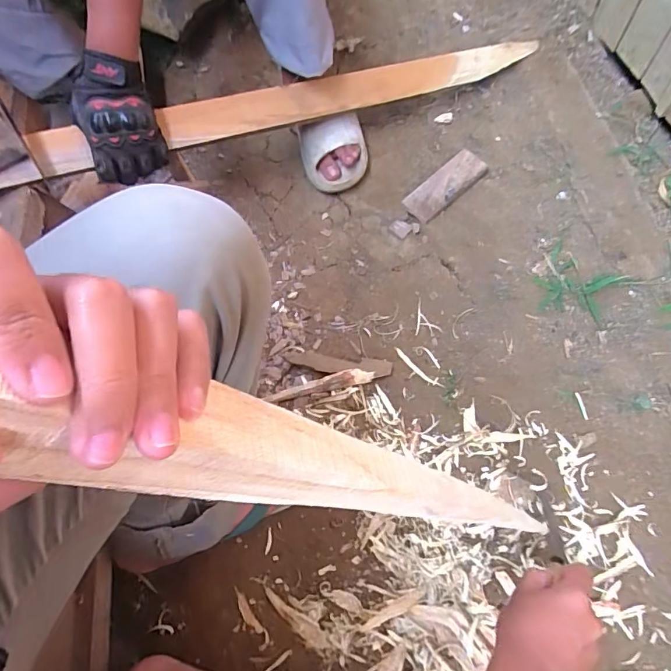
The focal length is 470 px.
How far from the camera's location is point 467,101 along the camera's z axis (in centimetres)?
92.2

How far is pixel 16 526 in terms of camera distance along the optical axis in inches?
11.72

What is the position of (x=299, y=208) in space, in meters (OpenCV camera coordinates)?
(-0.067, -0.233, 0.856)

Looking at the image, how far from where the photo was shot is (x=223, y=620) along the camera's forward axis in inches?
22.43

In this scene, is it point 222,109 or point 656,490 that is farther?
point 222,109

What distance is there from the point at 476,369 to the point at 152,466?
612 mm

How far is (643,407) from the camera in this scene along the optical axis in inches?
26.21

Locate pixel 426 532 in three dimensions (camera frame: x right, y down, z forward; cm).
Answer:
(11.5, 25.0, 59.2)

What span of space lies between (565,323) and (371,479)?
60.6 centimetres

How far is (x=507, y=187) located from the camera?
2.761 feet

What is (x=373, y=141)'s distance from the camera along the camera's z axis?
0.896 metres

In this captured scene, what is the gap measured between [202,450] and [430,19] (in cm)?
111.8

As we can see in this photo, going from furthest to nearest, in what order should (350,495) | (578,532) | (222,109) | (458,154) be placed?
(458,154), (222,109), (578,532), (350,495)

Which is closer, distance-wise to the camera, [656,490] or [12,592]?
[12,592]

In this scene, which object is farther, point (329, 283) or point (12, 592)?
point (329, 283)

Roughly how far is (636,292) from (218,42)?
0.955m

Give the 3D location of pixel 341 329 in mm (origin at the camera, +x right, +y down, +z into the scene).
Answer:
(10, -10, 760)

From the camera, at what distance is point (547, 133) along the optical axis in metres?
0.856

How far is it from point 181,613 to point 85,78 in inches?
27.27

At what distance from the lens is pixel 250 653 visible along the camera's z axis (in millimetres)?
544

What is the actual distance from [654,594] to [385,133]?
82.8 centimetres

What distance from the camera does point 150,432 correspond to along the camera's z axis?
150 mm

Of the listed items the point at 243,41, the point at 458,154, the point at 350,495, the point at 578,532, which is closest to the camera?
the point at 350,495
